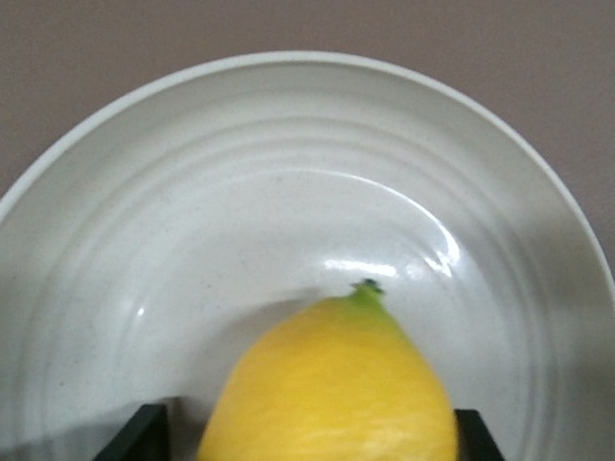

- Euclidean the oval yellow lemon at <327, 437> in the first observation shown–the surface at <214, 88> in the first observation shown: 9.4 cm
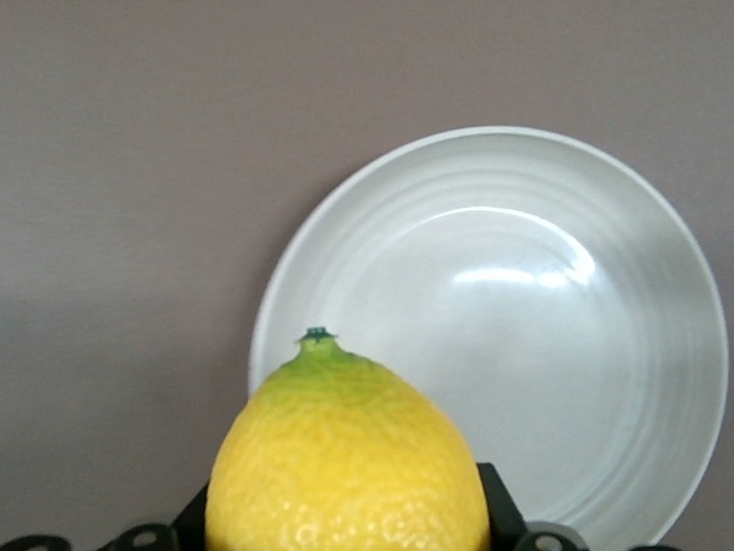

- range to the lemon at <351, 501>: 10.5 cm
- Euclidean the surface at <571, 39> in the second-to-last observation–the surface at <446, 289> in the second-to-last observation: 11.3 cm
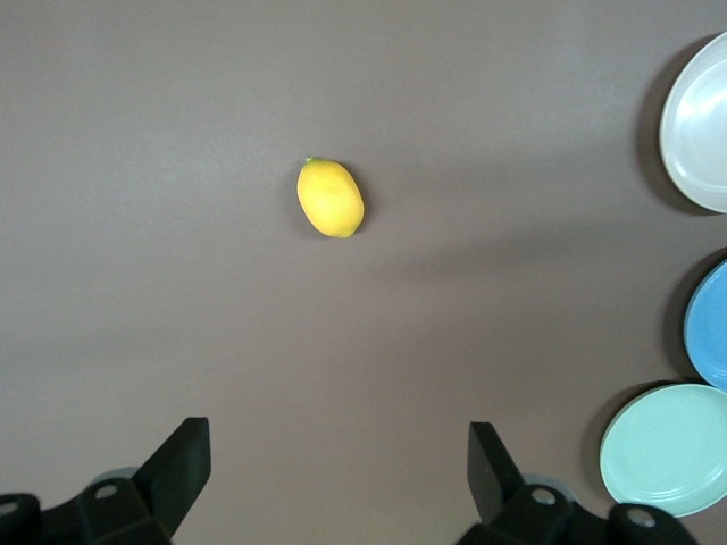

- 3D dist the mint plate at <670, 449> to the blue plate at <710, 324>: 17.9 cm
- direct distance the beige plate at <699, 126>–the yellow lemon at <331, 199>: 41.8 cm
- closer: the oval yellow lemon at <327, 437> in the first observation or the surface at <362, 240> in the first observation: the oval yellow lemon at <327, 437> in the first observation
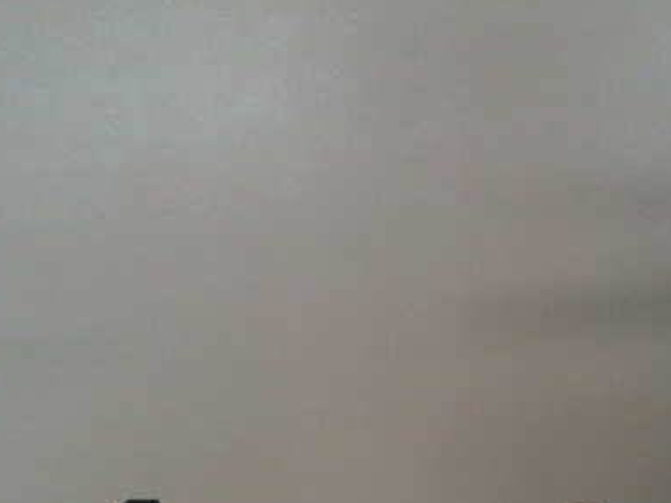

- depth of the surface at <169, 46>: 57.7 cm
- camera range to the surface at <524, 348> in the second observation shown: 23.7 cm
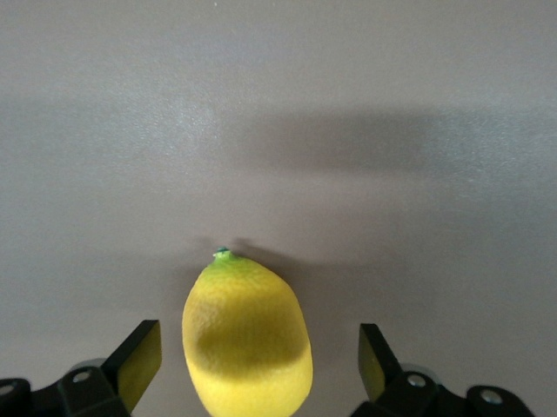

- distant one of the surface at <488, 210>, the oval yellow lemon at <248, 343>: the surface at <488, 210>
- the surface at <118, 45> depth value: 17.3 cm
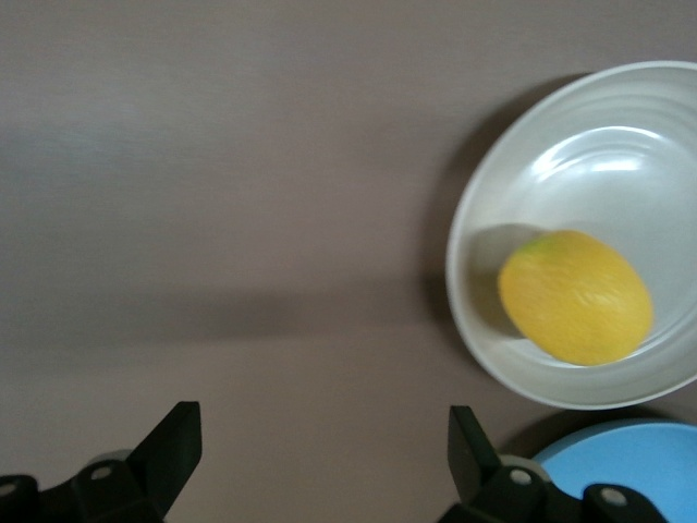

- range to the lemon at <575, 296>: 20.5 cm
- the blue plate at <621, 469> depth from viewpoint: 29.6 cm
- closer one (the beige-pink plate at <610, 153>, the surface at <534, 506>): the surface at <534, 506>
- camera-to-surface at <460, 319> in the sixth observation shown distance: 23.9 cm
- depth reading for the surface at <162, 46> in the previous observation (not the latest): 17.3 cm
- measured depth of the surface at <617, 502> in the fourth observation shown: 59.8 cm
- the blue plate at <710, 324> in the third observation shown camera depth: 53.6 cm
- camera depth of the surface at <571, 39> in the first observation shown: 19.4 cm
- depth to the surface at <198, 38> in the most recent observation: 21.7 cm
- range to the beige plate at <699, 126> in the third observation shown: 48.7 cm
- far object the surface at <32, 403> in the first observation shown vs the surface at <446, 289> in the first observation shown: the surface at <446, 289> in the first observation shown
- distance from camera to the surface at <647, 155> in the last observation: 23.4 cm
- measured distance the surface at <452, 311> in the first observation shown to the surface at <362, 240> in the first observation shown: 3.9 cm
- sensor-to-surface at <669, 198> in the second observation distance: 25.3 cm
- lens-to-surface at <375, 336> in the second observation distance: 23.1 cm
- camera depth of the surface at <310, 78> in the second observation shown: 23.7 cm
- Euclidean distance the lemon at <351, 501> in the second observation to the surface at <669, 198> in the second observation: 22.1 cm
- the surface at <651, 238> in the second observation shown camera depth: 23.0 cm
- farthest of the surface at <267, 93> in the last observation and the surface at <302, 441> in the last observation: the surface at <302, 441> in the last observation
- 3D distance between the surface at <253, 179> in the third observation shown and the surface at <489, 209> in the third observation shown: 27.3 cm
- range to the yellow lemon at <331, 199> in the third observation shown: 44.8 cm
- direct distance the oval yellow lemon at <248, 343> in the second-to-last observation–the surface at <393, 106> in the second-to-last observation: 13.9 cm
